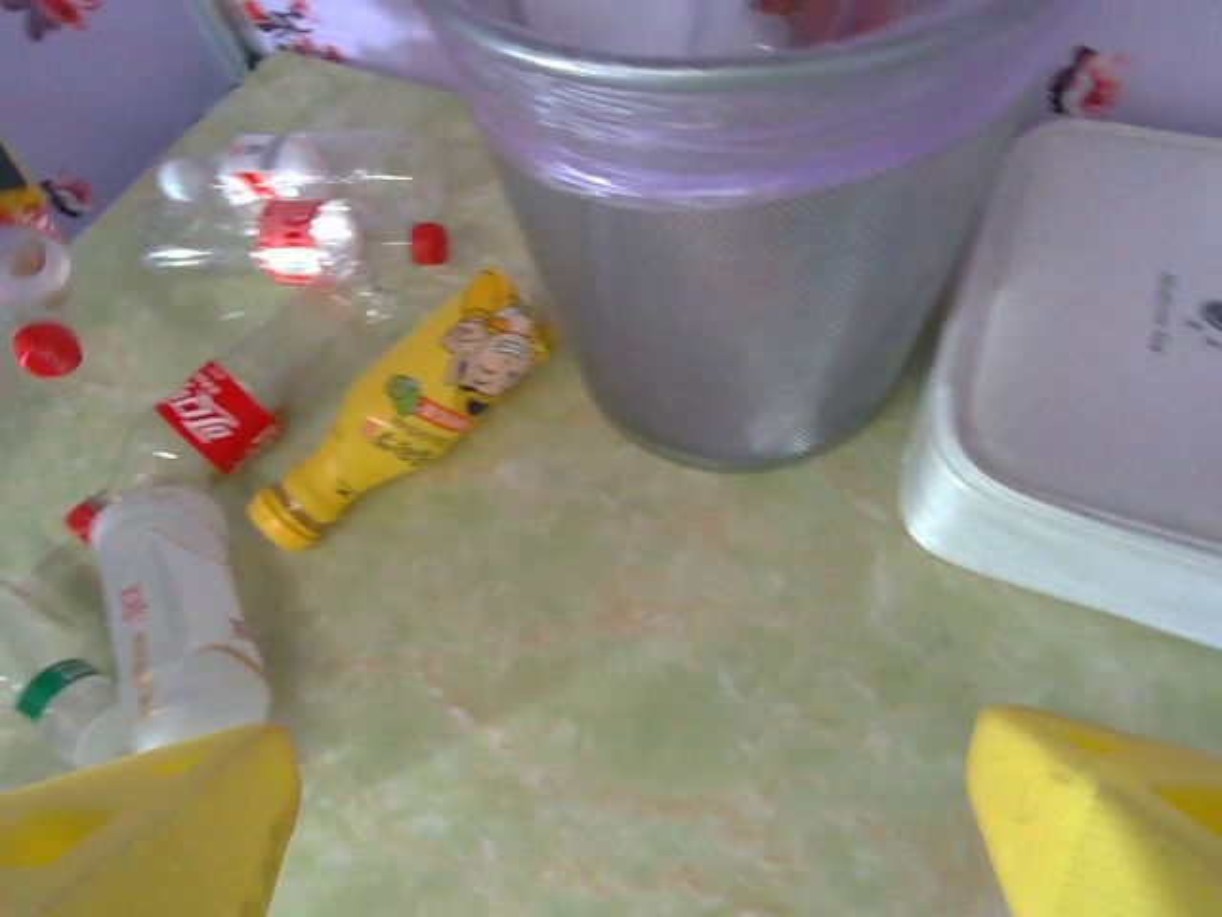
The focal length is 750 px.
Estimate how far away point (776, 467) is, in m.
0.445
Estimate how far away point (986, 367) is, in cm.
35.9
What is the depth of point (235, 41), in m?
0.749
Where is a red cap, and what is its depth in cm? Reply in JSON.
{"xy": [430, 239], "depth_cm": 52.1}
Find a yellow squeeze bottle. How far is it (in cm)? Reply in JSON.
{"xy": [434, 383], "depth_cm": 43.0}
